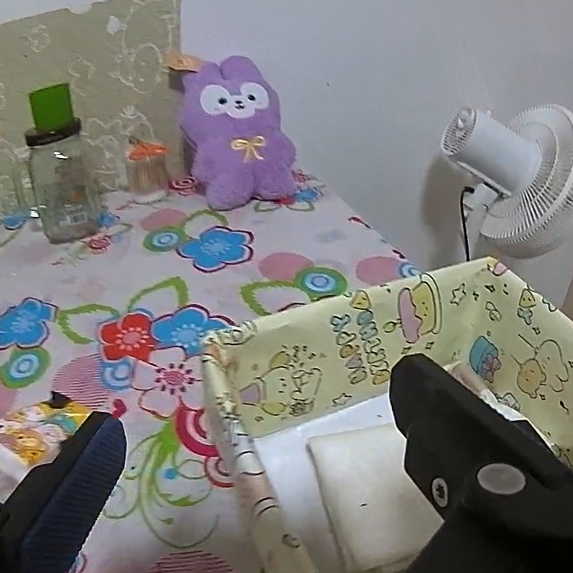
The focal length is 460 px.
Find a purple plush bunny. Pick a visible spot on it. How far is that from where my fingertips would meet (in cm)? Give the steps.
Where the fingertips would meet: at (306, 407), depth: about 13.1 cm
Purple plush bunny: at (229, 118), depth: about 53.9 cm
Forward = object depth - fingertip depth = 53.9 - 13.1 = 40.8 cm
Right of the fingertips: about -9.6 cm
Down from the fingertips: about -24.6 cm
Total distance = sqrt(forward^2 + right^2 + down^2) = sqrt(40.8^2 + (-9.6)^2 + (-24.6)^2) = 48.6 cm
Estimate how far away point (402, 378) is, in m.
0.098
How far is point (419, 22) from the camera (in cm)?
66.9
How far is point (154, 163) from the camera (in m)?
0.558
